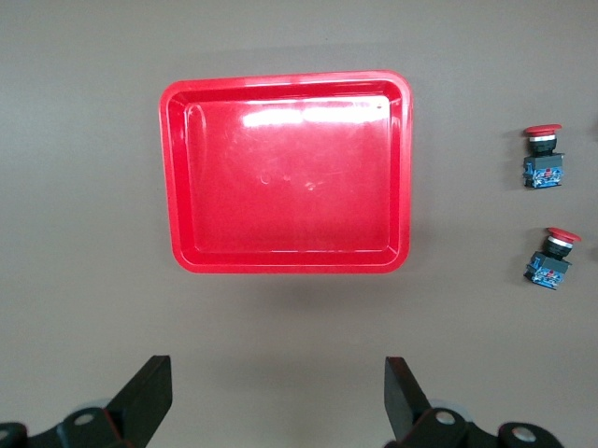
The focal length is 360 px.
**Question:** From the camera, how far is pixel (x=505, y=172), in m? Tell me briefly.
**Answer:** The z-distance from the camera to pixel (x=505, y=172) is 0.486 meters.

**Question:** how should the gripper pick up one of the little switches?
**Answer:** grip it by the sides of its body

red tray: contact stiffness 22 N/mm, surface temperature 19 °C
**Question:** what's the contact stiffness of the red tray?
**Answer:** 22 N/mm

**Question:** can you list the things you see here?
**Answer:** there's a red tray, two push-button switches with red caps, and two black gripper fingers on a grey surface.

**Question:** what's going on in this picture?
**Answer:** a robot gripper is looking down at an empty red tray on a grey surface, with two small red-capped switches off to the right.

